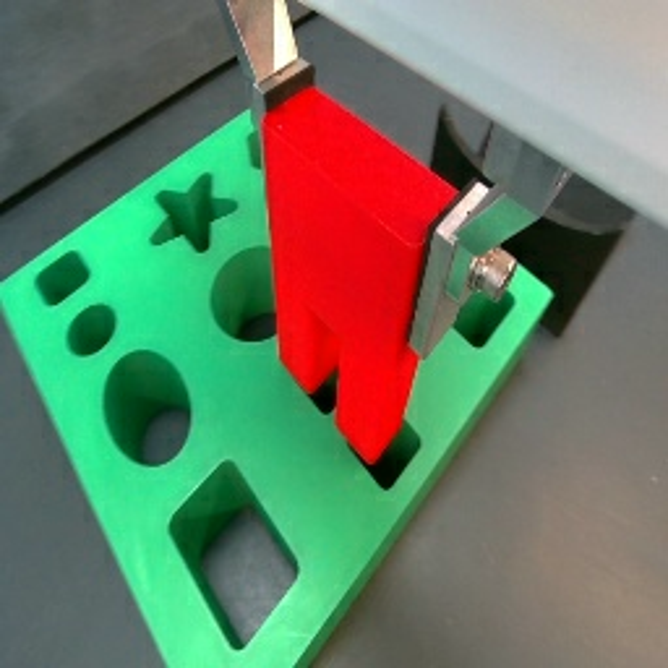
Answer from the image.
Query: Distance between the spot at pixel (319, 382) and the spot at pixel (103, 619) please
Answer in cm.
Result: Somewhere around 14.4cm.
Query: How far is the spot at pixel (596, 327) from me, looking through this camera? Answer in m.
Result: Somewhere near 0.277m.
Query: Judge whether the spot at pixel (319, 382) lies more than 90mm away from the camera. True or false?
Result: true
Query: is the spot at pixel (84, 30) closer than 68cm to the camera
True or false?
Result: true
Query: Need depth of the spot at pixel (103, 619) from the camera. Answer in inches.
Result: Roughly 8.1in.
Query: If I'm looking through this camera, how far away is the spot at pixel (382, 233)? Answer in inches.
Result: I'd estimate 4.4in.
